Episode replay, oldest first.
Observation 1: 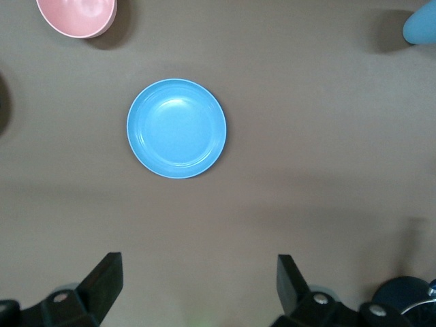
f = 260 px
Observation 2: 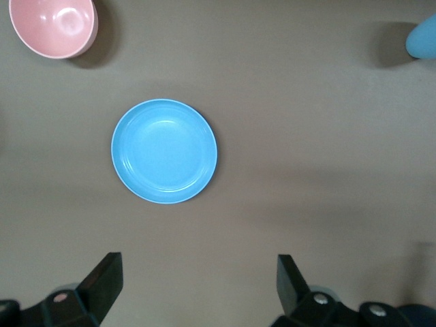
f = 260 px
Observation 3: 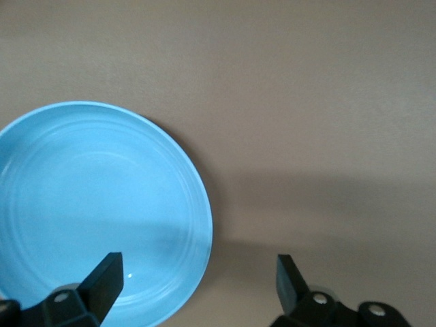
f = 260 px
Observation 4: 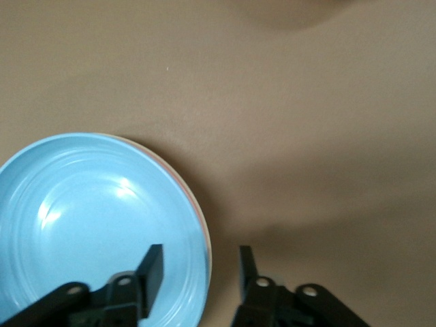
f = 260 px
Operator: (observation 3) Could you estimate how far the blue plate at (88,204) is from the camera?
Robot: Around 9.0 in.
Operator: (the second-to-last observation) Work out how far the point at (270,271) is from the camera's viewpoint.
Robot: About 9.3 in.
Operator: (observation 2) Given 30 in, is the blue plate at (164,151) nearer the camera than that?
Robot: Yep
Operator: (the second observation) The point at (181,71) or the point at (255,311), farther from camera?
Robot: The farther one is the point at (255,311).
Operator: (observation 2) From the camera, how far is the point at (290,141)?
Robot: Looks like 19.9 in.
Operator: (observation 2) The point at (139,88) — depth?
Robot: Close to 19.3 in.
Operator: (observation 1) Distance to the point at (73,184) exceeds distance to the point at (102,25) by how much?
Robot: That's about 3.5 in.
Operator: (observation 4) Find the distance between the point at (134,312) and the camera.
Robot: 3.5 in, roughly.
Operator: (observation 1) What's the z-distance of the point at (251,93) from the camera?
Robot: 20.9 in from the camera.
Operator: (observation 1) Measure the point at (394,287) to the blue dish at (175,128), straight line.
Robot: I get 23.8 in.
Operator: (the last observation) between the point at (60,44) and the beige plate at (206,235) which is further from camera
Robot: The point at (60,44) is more distant.
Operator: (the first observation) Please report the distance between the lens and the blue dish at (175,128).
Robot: About 21.4 in from the camera.
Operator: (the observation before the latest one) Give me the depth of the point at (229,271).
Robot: About 9.3 in.
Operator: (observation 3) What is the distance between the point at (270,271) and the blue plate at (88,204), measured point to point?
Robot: My estimate is 6.7 in.
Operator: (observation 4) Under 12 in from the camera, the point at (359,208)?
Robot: Yep
